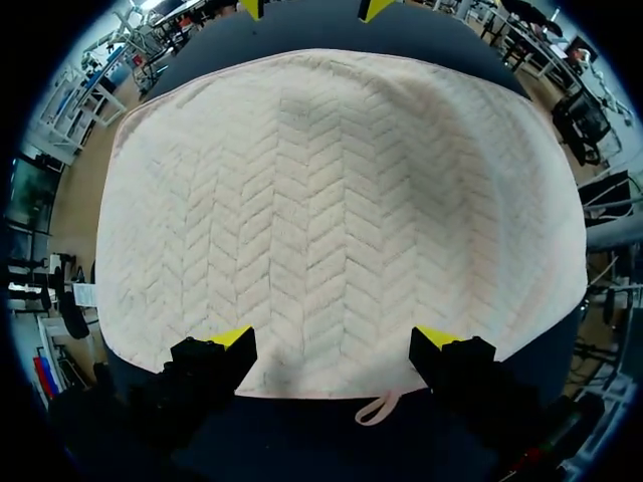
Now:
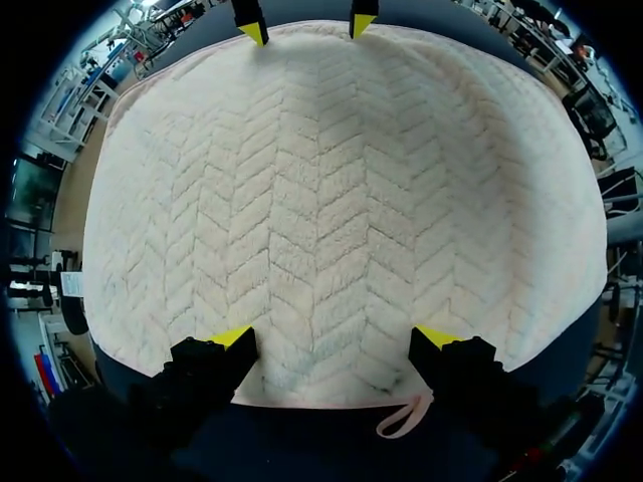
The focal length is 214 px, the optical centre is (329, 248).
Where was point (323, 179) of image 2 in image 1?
[311, 219]
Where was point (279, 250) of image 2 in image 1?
[278, 274]
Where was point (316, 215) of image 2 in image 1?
[306, 248]
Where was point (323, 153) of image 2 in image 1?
[311, 195]
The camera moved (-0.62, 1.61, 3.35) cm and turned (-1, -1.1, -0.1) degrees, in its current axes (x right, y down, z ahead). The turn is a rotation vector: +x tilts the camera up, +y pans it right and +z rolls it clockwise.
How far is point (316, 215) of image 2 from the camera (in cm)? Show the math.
Match in image 1: (306, 248)
Lens distortion: small
Without the rotation = (306, 248) rotated by (1, 1.1, 0.1) degrees = (310, 244)
Disparity in y = 244 - 215 = 29 px
Pixels from centre = 244 - 248 = -4 px
Depth = (focal length × move down - pixels from centre × move ahead) / disparity = (214 × 1.61 - (-4) × 3.35) / 29 = (344.54 - (-13.4)) / 29 = 357.94 / 29 = 12.3 cm
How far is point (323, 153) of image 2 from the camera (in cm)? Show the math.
Match in image 1: (311, 195)
Lens distortion: too large to triangulate
Estimated depth ≈ 11.8 cm
